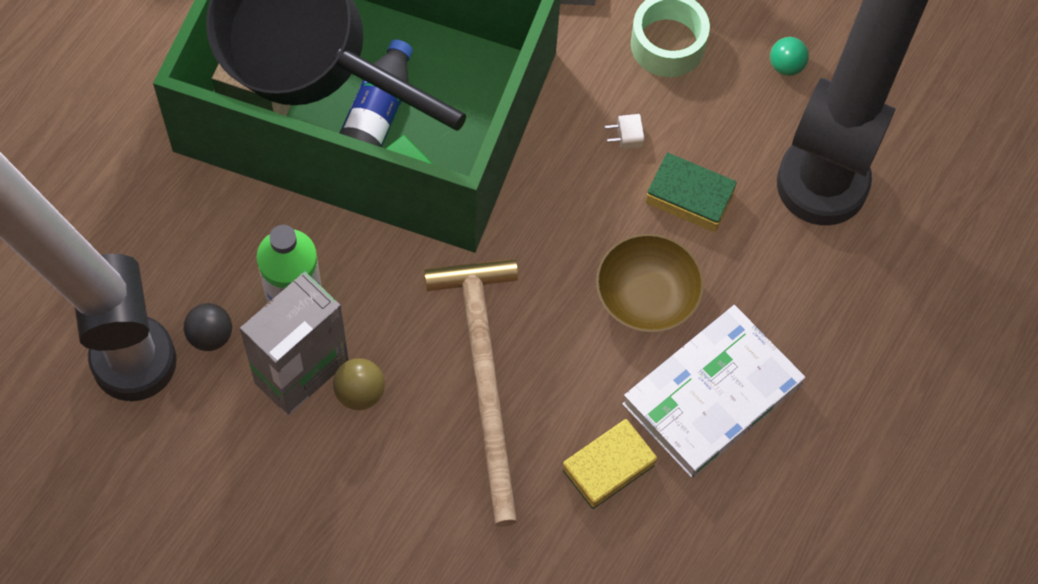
Tell me the distance between the camera and the bowl at (649, 282). Report lengths in meters. Round it. Tell me briefly.

Approximately 2.4 meters.

Find the depth of the plug at (628, 131). Report lengths in meters. Round it. Answer in a sentence.

It's 2.4 meters away.

Could you estimate how far the bottle at (376, 104) is from the camera, in meters? Round it. Answer in a sentence.

The bottle at (376, 104) sits about 2.4 meters away.

So how far away from us is the ball at (358, 384) in this picture, in meters? Round it. Tell me briefly.

Looks like 2.2 meters.

How far from the camera would you say the spot at (598, 346) is, in meters? Round it. Answer in a sentence.

That's 2.3 meters.

Check: the spot at (725, 422) nearer than 3 meters to camera? (yes/no)

yes

How far is the spot at (272, 99) from where the picture was taken, in meters? Round it. Tell me briefly.

About 2.3 meters from the camera.

How far is the spot at (529, 69) from where the picture was taken, in meters? Round it. Tell me briefly.

Around 2.3 meters.

